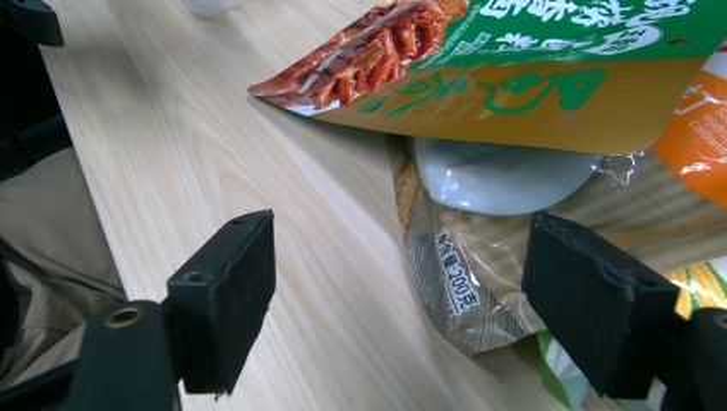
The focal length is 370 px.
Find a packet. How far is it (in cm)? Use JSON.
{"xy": [539, 72], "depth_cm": 15.2}
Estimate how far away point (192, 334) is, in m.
0.07
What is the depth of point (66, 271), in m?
0.30
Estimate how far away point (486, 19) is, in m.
0.21
